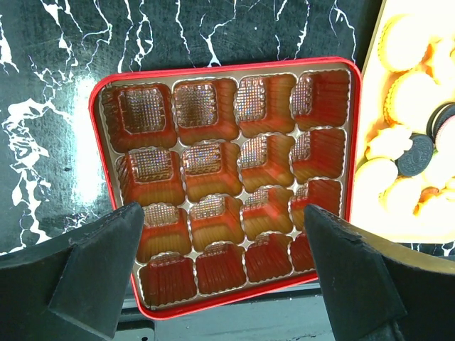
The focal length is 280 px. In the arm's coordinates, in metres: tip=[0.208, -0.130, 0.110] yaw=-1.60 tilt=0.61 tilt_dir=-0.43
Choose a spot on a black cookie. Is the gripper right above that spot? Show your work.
Black cookie: at (413, 163)
Where the gripper would land: (196, 161)
Gap right in the image ~ 0.225 m
Gap up in the image ~ -0.010 m
Image right, in the arm's axes = (cos(yaw), sin(yaw)) = (cos(-1.60), sin(-1.60)) = (-0.029, -1.000)
Image up, in the arm's axes = (-sin(yaw), cos(yaw)) = (1.000, -0.029)
Move = gap right * image right + gap up * image up = 0.225 * (-0.029, -1.000) + (-0.010) * (1.000, -0.029) = (-0.017, -0.225) m
Target = tip + move = (0.208, -0.130) + (-0.017, -0.225) = (0.191, -0.355) m
Length of the move = sqrt((-0.017)**2 + (-0.225)**2) = 0.226 m
Lined up (within 0.02 m)? 0.226 >= 0.02, so no
